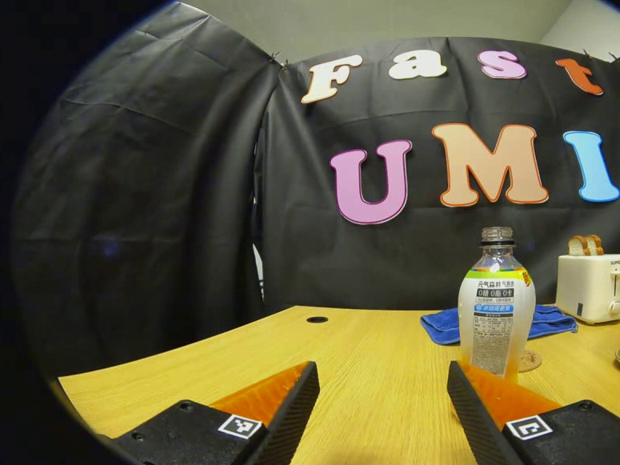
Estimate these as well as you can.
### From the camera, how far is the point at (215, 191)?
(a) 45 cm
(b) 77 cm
b

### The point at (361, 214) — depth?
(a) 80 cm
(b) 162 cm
a

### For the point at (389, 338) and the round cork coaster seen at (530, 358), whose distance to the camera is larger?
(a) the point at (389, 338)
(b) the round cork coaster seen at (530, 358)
a

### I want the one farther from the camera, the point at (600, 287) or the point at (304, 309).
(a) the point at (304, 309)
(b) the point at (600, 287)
a

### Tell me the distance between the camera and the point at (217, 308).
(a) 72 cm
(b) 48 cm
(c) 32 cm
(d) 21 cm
a

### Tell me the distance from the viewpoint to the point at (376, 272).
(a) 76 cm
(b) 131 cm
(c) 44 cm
a

